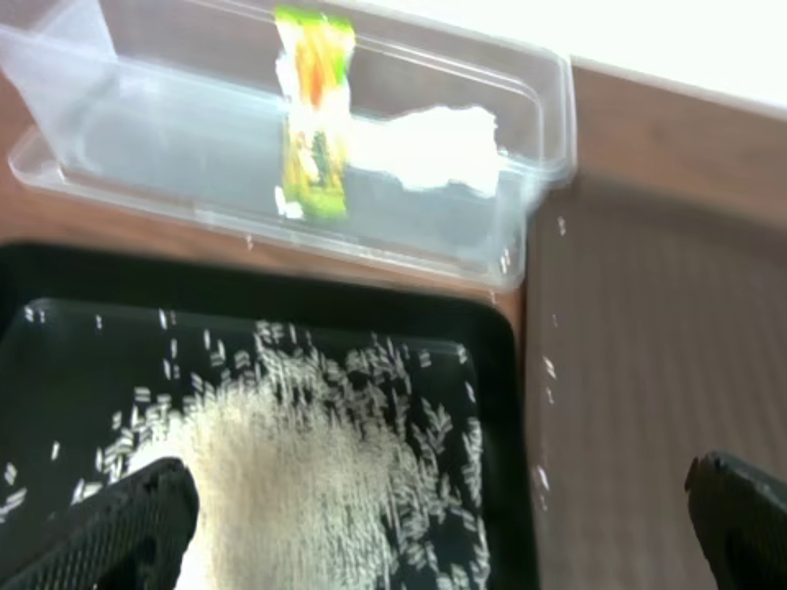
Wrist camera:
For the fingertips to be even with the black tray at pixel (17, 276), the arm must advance 17.1 cm.
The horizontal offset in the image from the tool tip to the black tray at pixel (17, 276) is 21.2 cm to the left.
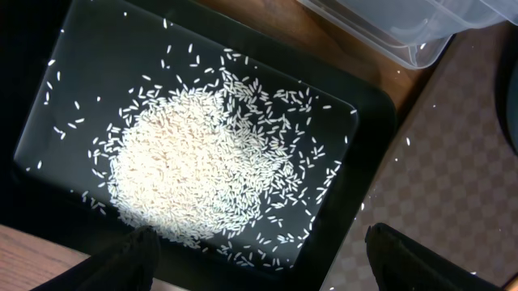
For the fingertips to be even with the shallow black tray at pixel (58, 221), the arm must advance 8.0 cm.
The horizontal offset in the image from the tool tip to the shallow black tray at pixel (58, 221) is 15.2 cm to the left.
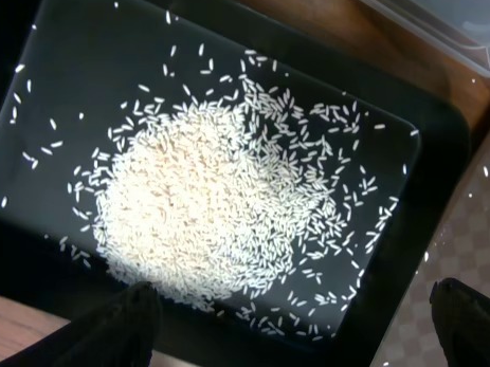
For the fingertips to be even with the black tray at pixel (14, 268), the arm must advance 8.4 cm.
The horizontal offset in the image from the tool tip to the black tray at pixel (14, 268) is 16.2 cm to the left.
